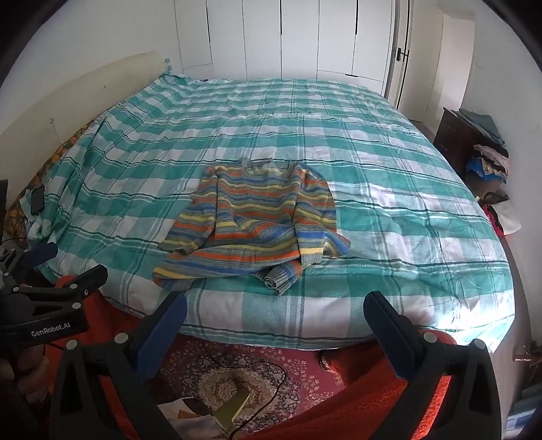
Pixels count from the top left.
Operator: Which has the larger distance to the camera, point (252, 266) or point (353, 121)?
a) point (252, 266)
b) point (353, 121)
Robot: b)
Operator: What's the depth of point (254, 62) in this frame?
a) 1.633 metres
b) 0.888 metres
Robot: a)
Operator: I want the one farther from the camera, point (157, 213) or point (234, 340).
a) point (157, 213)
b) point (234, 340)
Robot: a)
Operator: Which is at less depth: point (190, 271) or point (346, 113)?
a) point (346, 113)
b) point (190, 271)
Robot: b)
